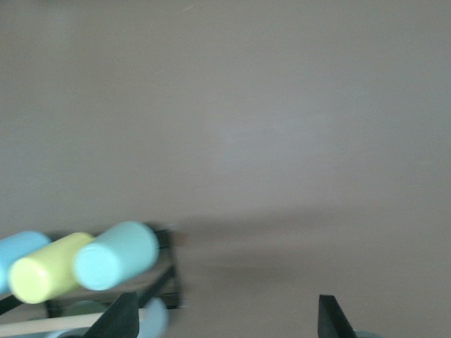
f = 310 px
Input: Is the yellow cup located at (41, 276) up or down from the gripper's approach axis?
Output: Move down.
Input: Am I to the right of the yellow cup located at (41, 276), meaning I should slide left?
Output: yes
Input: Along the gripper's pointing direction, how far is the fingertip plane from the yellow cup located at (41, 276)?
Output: Roughly 0.180 m ahead of the tips.
